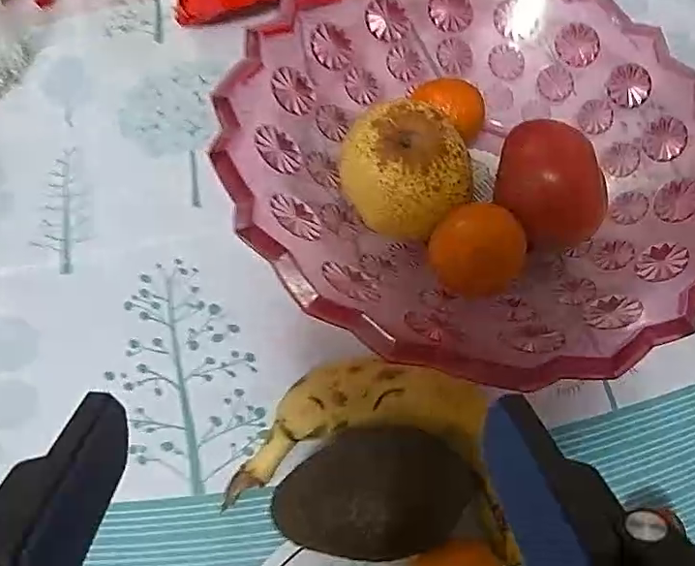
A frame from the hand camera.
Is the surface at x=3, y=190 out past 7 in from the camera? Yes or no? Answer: Yes.
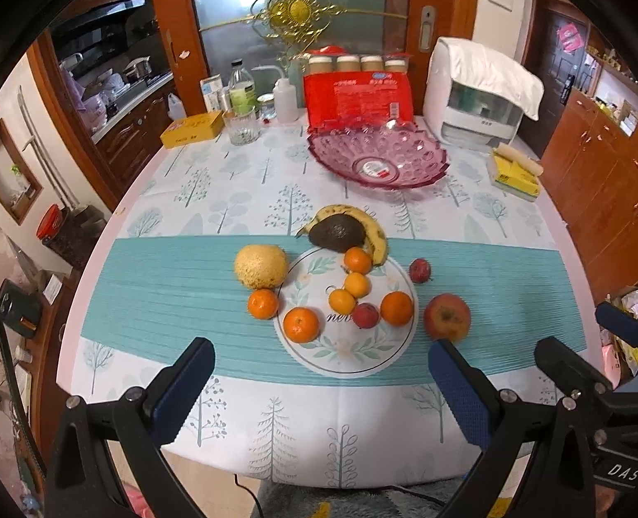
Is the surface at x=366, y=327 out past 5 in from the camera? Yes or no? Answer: Yes.
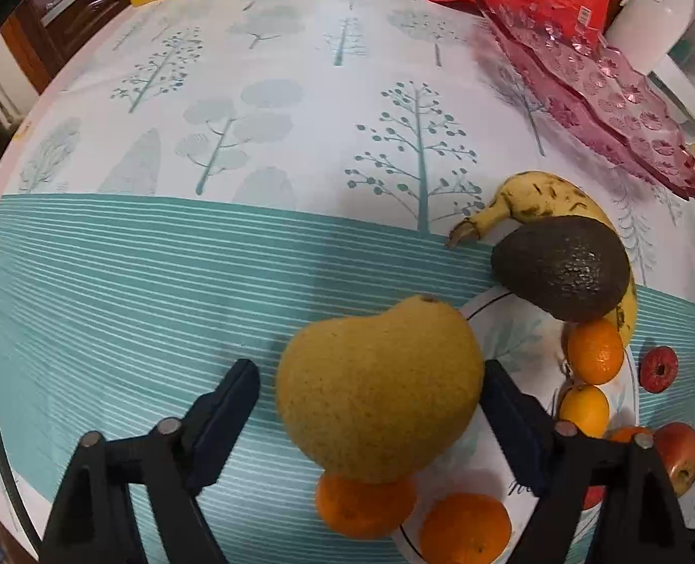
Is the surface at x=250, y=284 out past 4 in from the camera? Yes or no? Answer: Yes.
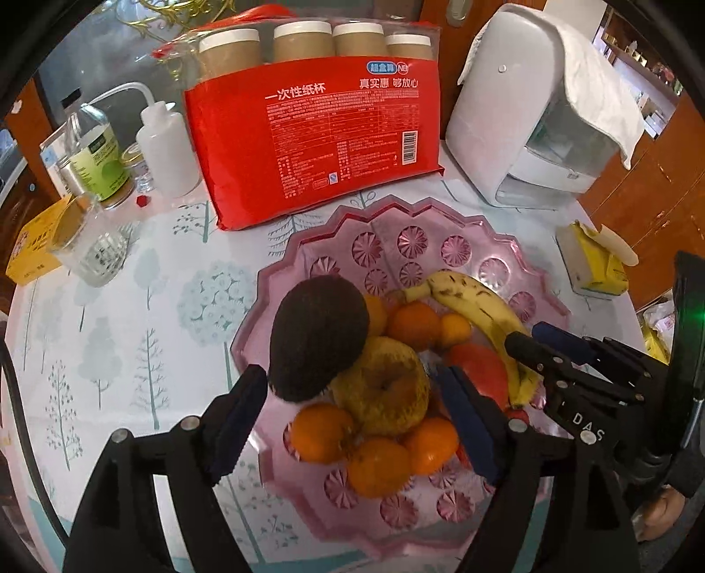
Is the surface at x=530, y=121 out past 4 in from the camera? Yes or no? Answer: Yes.
